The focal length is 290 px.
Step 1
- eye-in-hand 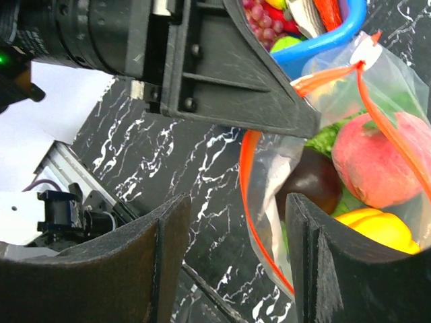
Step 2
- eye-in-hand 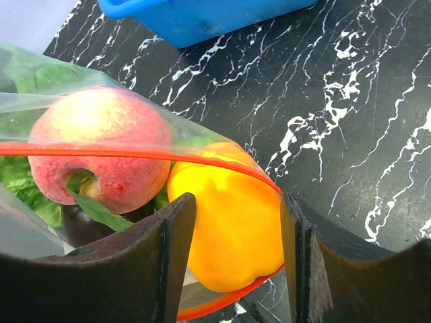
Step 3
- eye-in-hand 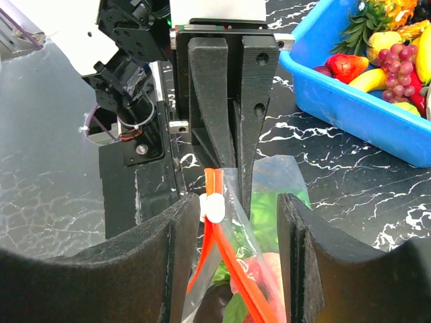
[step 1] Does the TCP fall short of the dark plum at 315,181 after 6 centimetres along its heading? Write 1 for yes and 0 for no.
0

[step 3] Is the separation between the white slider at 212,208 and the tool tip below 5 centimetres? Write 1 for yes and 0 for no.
1

